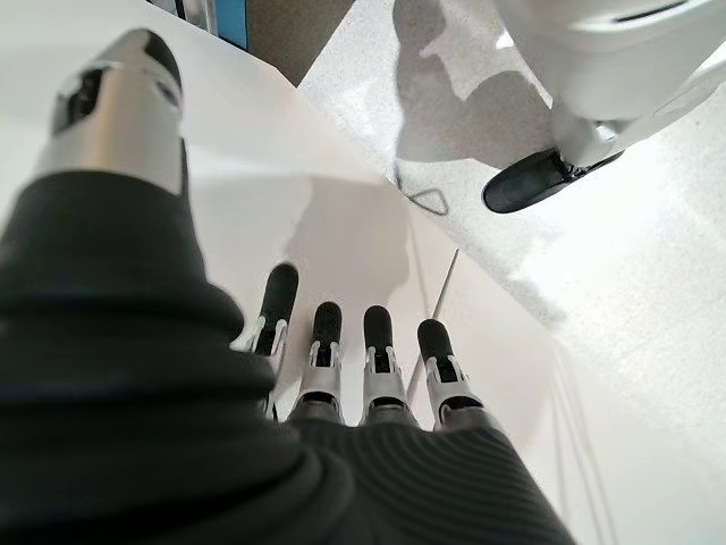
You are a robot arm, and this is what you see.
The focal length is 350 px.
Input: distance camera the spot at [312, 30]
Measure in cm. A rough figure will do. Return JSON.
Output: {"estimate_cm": 59}
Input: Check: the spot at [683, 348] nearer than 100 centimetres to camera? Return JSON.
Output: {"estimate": true}
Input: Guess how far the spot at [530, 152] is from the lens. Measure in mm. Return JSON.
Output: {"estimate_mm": 519}
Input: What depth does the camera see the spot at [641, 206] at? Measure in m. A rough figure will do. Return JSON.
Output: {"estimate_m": 0.49}
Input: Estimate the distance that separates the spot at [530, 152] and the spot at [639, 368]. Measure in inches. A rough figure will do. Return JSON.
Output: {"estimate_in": 14}
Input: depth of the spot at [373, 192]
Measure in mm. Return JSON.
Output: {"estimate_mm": 392}
